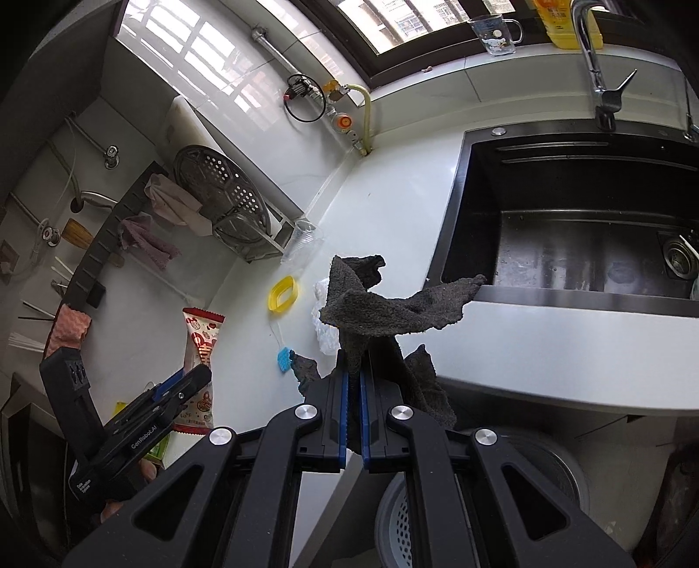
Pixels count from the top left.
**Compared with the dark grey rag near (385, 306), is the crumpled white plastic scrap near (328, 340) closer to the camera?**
Nope.

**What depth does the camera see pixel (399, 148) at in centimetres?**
Approx. 61.3 cm.

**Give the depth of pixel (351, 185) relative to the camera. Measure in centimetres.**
Approx. 64.4 cm.

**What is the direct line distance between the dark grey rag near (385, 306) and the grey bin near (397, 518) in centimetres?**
Approx. 34.1 cm.

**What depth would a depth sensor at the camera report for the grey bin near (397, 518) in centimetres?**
Approx. 26.9 cm.

